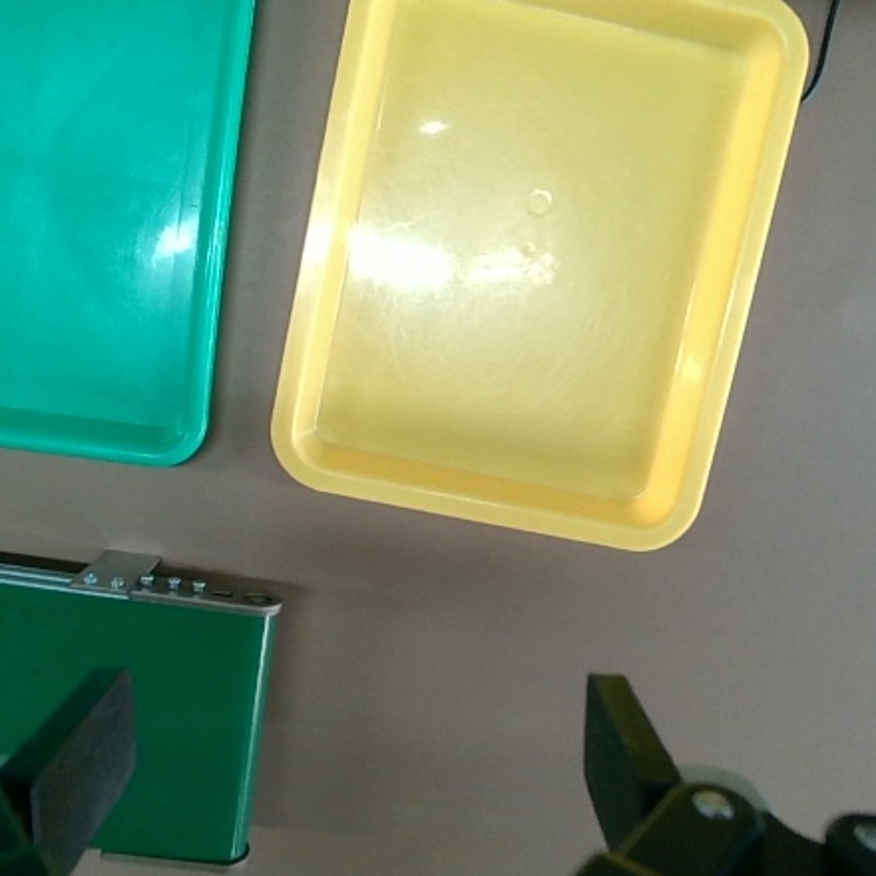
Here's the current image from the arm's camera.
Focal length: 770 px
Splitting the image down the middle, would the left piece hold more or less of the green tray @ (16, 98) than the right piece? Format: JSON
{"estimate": "more"}
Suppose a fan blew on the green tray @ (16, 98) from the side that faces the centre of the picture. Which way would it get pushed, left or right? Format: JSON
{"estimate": "left"}
